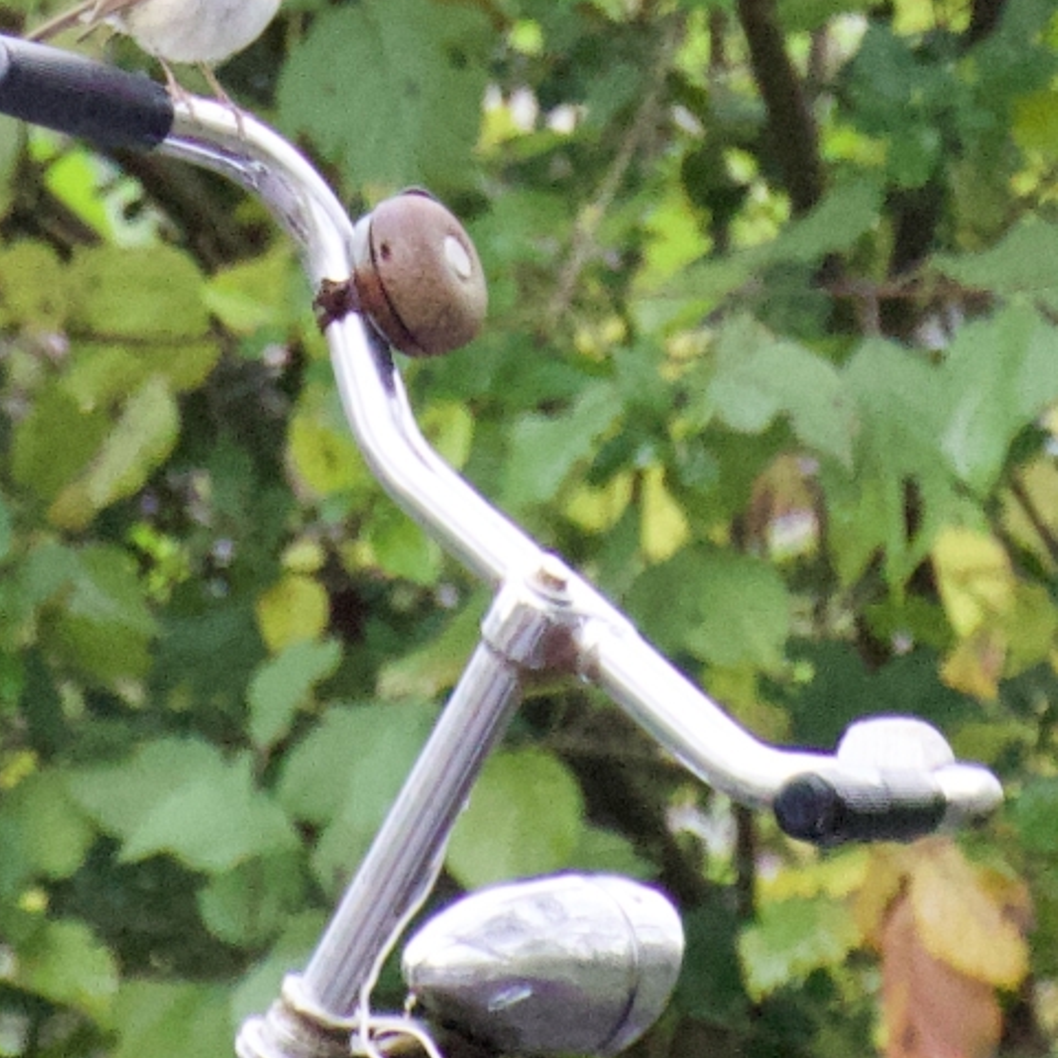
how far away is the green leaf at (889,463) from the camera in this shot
It's 1.98 m away.
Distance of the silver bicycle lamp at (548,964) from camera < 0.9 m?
no
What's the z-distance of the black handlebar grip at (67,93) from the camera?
That's 1.47 m.
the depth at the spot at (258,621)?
Roughly 2.42 m.
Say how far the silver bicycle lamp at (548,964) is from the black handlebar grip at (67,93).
Somewhere around 0.42 m.
